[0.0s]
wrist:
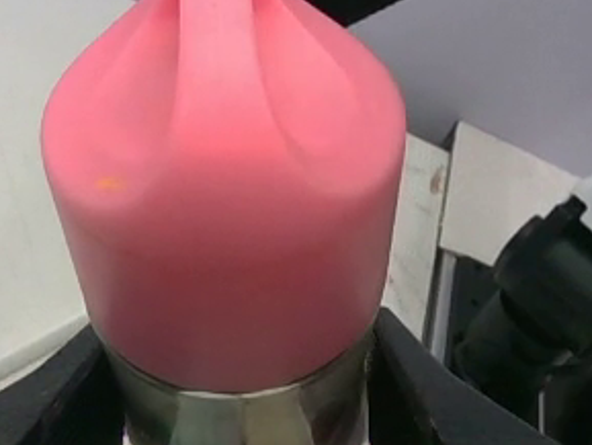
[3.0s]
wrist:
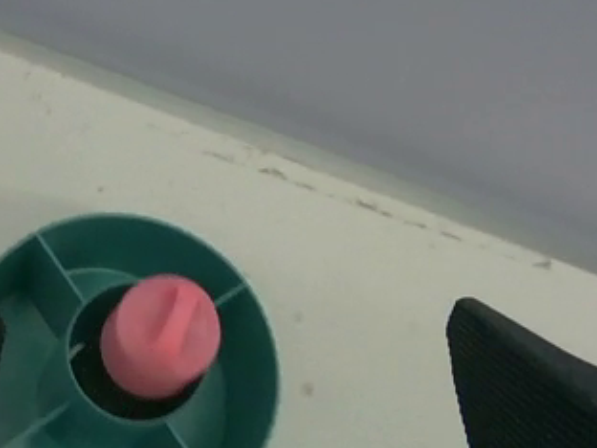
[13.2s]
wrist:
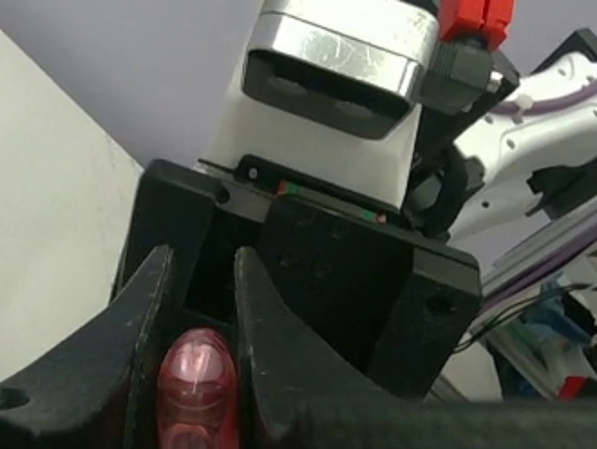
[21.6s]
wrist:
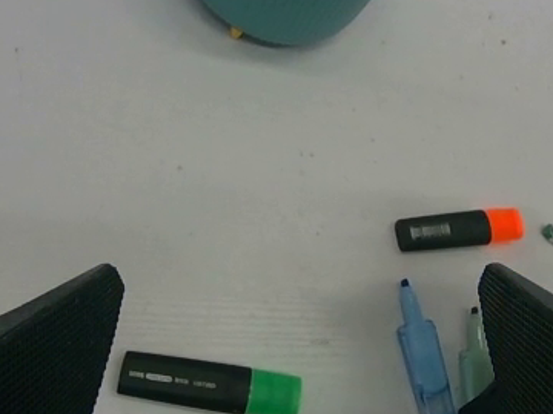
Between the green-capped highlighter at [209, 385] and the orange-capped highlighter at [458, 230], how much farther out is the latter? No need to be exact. 9 centimeters, approximately.
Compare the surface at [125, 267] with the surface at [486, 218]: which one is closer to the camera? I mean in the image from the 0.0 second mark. The surface at [125, 267] is nearer the lens.
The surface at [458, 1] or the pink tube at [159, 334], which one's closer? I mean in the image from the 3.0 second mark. the pink tube at [159, 334]
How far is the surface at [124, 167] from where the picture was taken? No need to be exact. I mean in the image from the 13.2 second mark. Looks like 74 centimeters.
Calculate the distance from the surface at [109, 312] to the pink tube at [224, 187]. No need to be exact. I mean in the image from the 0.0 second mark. I'd say 3 centimeters.
